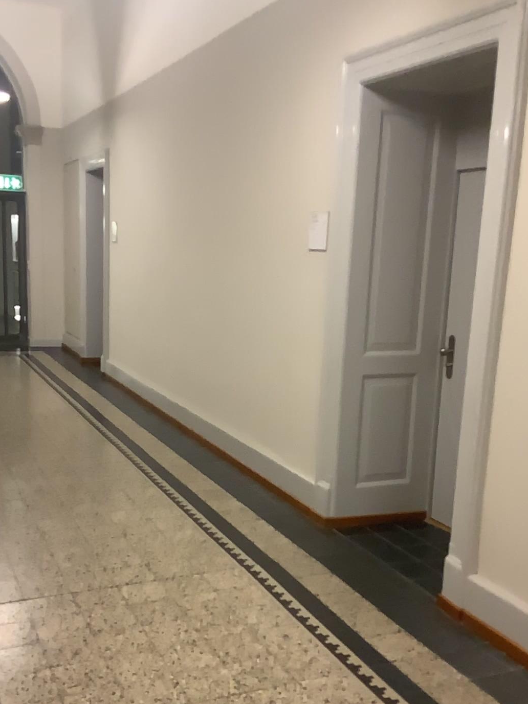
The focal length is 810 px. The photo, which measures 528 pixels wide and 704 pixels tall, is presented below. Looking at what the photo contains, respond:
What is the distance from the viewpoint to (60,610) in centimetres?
331

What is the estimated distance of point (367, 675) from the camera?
9.54 ft

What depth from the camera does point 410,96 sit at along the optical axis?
4.28 metres

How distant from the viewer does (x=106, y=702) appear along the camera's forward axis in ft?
8.70

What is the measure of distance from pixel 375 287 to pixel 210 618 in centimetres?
198

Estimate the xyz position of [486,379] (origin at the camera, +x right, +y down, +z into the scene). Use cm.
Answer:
(91, 12, 332)

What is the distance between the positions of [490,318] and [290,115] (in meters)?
2.13

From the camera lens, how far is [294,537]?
427cm

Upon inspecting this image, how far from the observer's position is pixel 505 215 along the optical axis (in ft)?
10.5

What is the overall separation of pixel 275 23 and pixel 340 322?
199cm

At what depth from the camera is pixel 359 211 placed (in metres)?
4.29

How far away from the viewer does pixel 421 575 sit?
3.84 meters

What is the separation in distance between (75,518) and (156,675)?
1.70 m

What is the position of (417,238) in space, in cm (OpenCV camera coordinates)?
(84, -62, 448)

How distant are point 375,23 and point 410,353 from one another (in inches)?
67.4

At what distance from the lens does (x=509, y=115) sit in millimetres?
3153

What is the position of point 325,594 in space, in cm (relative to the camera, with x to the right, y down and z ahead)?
(27, 108, 357)
